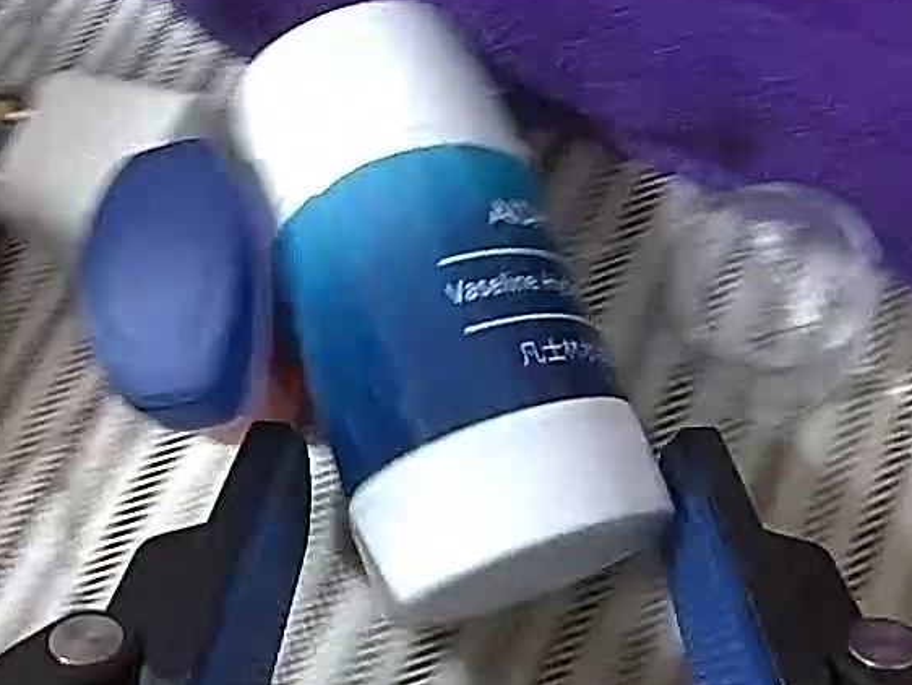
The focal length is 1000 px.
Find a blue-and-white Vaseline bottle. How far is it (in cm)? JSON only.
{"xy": [481, 430], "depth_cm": 9.4}
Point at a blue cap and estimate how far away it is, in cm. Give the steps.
Location: (176, 255)
Opposite edges: (170, 144), (178, 428)
Span in pixels = sqrt((178 - 170)^2 + (428 - 144)^2) = 284 px
Actual span ≈ 3.6 cm
Distance from the camera = focal length * actual span / span in pixels = 1000 * 3.6 / 284 = 12.7 cm
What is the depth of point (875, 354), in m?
0.130
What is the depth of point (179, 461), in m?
0.138
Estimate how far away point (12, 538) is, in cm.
13.5
